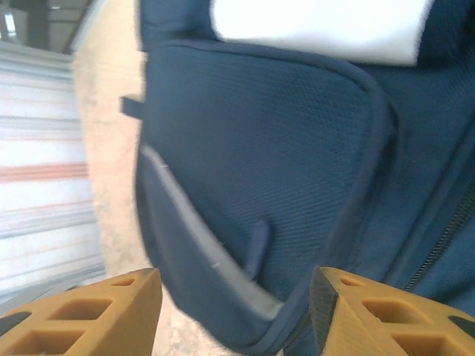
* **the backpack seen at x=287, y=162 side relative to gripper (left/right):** right
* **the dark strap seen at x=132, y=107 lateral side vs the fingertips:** left
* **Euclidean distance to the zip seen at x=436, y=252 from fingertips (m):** 0.090
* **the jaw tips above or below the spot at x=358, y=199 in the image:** below
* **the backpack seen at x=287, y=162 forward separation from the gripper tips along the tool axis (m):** 0.067
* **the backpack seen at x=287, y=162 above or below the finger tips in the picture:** above
